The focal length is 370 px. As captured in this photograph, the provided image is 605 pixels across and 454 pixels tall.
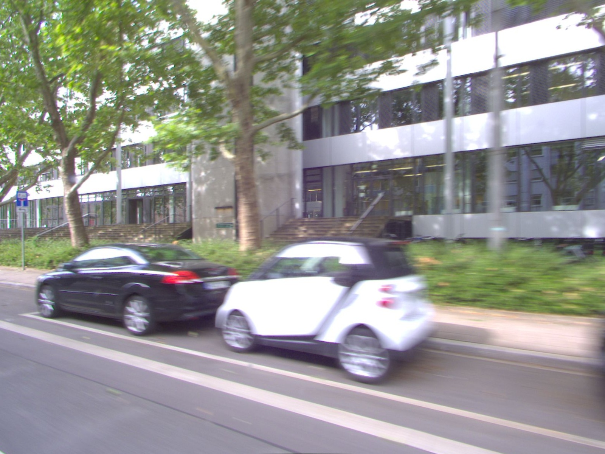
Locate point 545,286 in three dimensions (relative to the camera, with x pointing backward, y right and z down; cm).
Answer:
(-659, 435, 101)

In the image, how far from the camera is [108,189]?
115ft

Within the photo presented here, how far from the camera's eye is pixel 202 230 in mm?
21782

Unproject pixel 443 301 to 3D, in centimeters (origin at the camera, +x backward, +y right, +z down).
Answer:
(-719, 275, 140)

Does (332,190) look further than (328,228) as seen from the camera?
Yes

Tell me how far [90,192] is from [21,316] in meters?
33.6

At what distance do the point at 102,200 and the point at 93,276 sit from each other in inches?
1316

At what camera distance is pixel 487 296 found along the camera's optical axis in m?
6.86

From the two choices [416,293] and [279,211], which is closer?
[416,293]

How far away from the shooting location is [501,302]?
6.69 metres

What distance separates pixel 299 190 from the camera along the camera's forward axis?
1946 centimetres

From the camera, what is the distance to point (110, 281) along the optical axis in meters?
6.23

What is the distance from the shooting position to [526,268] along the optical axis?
698 cm

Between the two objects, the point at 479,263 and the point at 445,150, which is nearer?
the point at 479,263

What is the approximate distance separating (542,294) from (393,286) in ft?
13.6

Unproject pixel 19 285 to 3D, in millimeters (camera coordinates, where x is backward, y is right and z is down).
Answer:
(-11960, -9077, 1810)

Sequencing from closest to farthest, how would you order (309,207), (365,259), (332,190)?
1. (365,259)
2. (332,190)
3. (309,207)

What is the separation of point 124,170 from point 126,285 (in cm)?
3125

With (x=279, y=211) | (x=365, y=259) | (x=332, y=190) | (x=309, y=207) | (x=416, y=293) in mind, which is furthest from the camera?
(x=309, y=207)

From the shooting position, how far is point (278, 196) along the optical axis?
64.4 ft

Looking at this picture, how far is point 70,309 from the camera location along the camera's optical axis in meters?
6.91

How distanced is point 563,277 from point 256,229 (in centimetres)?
719

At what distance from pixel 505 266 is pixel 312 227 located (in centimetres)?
1107
